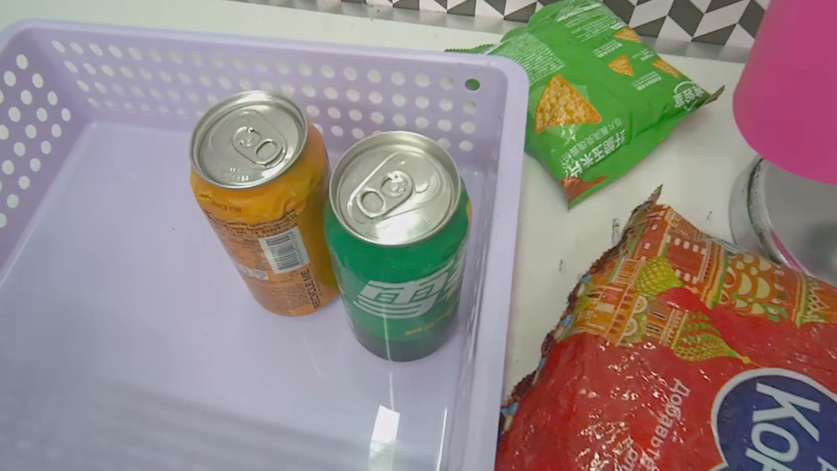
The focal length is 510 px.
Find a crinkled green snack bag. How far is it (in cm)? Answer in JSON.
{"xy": [610, 97], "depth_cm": 34.3}
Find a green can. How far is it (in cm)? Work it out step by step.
Location: (400, 200)
Opposite edges: (327, 236), (464, 254)
Size in the image = sqrt((464 - 327)^2 + (254 - 236)^2) = 138 px
True size ≈ 5.9 cm
Distance = focal length * true size / size in the image = 510 * 5.9 / 138 = 21.8 cm
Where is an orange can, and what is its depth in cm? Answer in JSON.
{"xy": [257, 151], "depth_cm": 23.1}
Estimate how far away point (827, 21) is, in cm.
17.5
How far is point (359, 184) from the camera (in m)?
0.217
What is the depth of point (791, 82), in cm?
19.3
